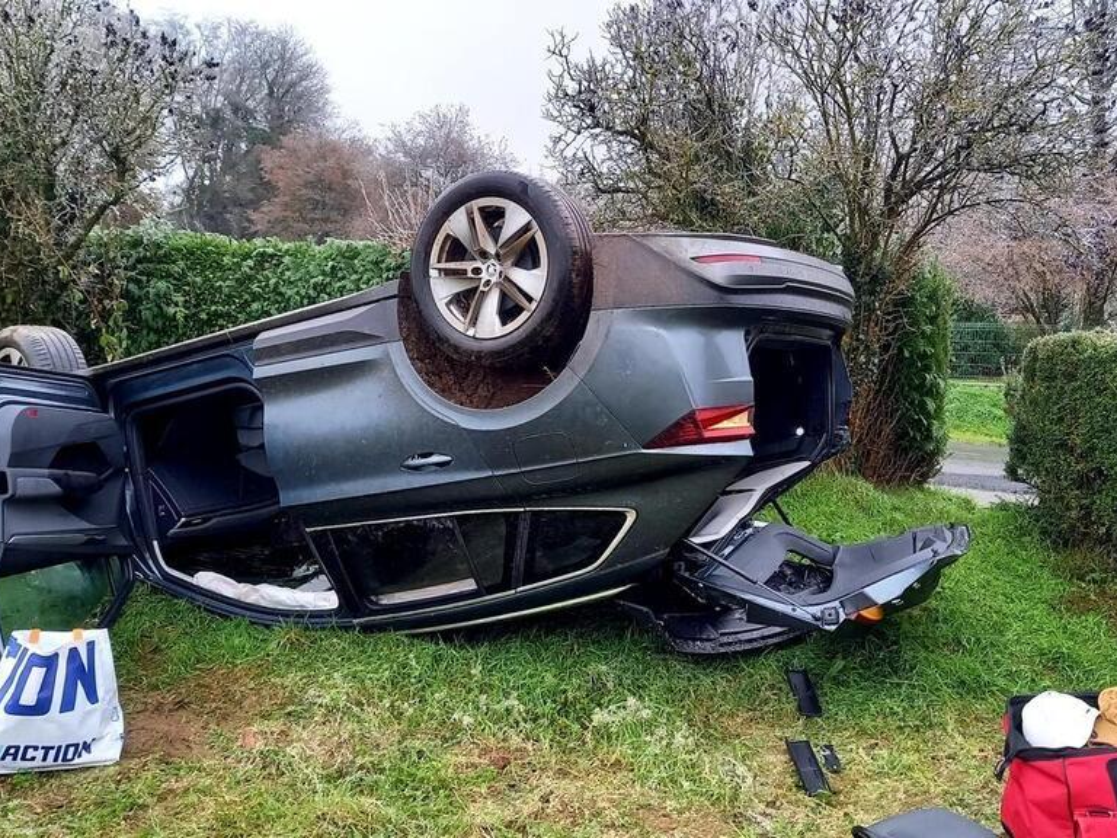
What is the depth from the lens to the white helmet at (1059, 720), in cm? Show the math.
Edge pixels: (1020, 715), (1098, 715)
Real size parallel to the image plane ~ 22.8 cm
Size in pixels = 1098 - 1020 = 78 px
Focal length ~ 850 px
Depth = focal length * real size / size in pixels = 850 * 22.8 / 78 = 248.5 cm
